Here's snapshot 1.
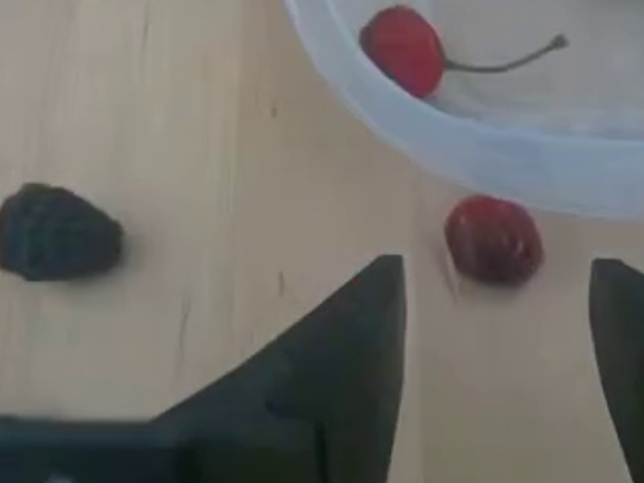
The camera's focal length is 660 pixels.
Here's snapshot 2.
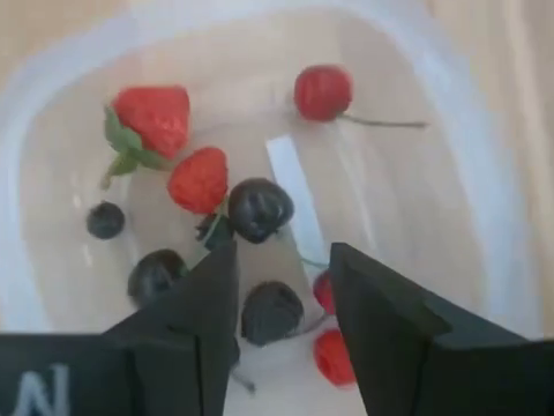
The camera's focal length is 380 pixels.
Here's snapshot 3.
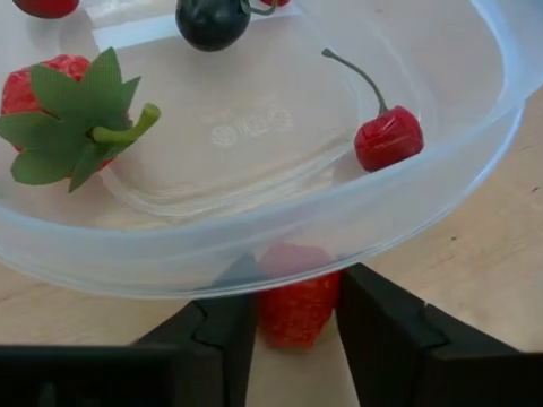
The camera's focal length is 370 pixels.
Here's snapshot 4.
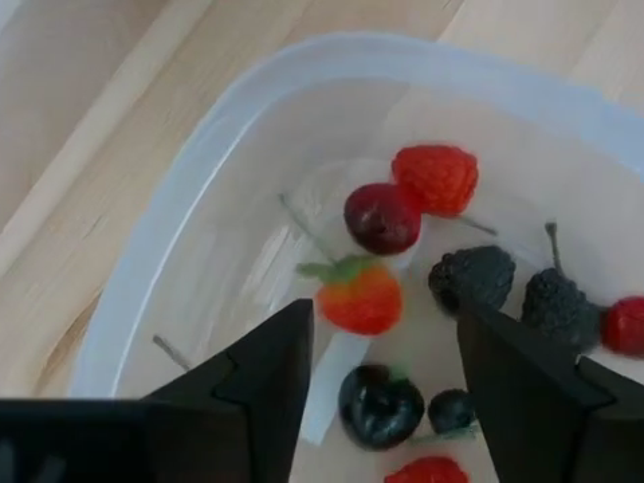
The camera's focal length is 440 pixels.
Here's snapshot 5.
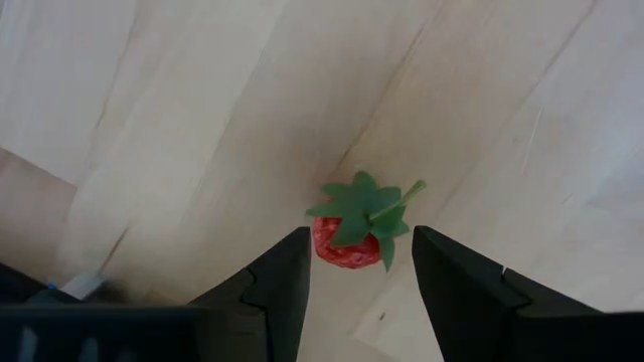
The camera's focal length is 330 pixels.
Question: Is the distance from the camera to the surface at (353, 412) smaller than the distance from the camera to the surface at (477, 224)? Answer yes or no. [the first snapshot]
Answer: yes

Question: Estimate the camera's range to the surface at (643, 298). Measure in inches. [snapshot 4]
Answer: 5.1 inches

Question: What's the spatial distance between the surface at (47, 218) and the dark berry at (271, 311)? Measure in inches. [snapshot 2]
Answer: 4.0 inches

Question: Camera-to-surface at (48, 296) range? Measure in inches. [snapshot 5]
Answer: 5.3 inches

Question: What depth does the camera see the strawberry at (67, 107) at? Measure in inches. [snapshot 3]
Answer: 3.2 inches

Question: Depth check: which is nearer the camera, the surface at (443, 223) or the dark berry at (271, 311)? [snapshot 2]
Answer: the dark berry at (271, 311)

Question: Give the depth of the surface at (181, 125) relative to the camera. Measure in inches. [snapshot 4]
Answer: 6.3 inches

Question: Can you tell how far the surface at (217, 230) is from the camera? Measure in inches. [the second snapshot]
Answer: 5.8 inches

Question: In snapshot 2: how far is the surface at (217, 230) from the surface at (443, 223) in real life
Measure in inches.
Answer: 4.1 inches

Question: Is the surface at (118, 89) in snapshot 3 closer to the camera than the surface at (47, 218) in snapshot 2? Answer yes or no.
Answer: yes

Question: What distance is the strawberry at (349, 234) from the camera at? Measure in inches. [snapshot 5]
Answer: 4.5 inches

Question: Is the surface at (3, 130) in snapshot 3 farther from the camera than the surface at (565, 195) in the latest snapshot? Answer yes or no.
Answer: no

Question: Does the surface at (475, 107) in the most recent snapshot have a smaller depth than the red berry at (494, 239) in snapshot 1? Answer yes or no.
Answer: yes

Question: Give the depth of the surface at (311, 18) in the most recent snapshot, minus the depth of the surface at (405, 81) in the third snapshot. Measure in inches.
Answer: -1.5 inches

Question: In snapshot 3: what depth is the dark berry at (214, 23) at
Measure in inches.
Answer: 4.6 inches

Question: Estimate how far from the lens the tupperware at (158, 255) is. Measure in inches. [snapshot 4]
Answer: 6.0 inches

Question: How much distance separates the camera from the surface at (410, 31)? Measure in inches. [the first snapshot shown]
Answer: 6.5 inches

